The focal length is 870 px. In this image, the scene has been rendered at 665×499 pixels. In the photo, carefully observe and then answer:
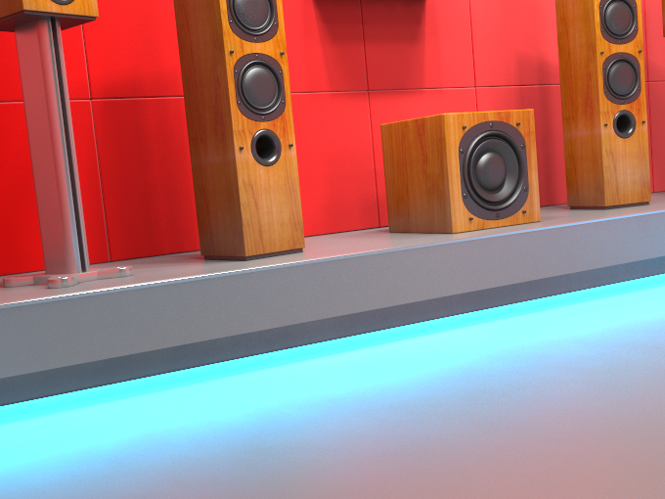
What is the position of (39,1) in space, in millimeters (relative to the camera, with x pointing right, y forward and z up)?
(-679, 2045, 574)

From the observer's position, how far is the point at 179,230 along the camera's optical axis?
111 inches

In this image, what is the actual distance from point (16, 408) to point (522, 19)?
98.6 inches

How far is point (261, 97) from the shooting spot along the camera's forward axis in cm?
234

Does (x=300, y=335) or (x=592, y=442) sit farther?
(x=300, y=335)

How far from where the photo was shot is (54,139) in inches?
83.9

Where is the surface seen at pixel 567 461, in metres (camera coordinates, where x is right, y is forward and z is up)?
(0.35, 1.29, -0.32)

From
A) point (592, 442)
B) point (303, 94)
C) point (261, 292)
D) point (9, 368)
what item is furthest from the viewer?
point (303, 94)

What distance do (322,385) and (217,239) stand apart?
0.67 m

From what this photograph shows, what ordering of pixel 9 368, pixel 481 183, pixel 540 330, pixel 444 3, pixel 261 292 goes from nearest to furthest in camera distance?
pixel 9 368
pixel 261 292
pixel 540 330
pixel 481 183
pixel 444 3

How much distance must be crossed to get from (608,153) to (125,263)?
171 cm

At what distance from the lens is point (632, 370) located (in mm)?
1784

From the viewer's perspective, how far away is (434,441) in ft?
4.72

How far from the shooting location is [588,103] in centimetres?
310

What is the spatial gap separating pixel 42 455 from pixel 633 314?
1.60m

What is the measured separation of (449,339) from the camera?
7.51 feet

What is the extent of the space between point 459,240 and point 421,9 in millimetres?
1234

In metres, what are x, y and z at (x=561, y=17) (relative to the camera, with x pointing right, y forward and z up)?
(0.84, 3.19, 0.85)

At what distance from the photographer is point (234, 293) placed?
6.78 ft

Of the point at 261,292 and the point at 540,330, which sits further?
the point at 540,330

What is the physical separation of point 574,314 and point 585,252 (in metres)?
0.26

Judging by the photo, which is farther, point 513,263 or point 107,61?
point 107,61

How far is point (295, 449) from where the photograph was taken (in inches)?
57.9
